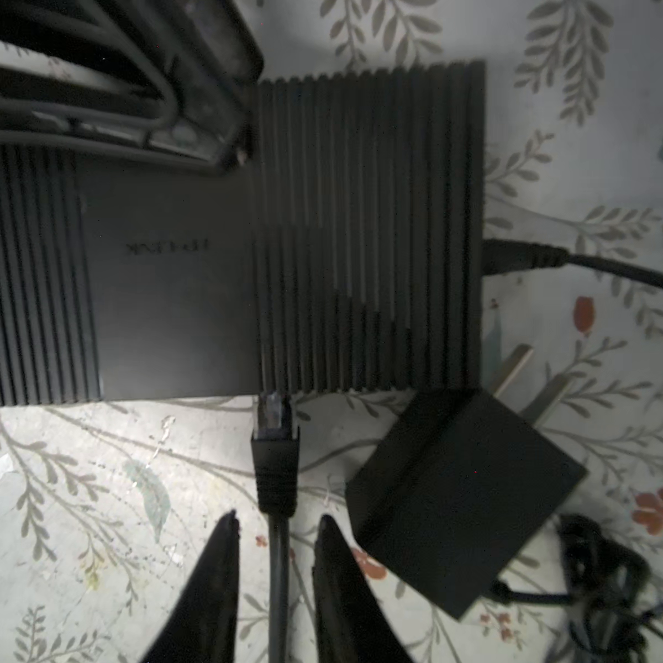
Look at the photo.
Work out how far left or right the black power lead at pixel column 607, row 572 is from the claw. Roughly is fine. -> 9 cm right.
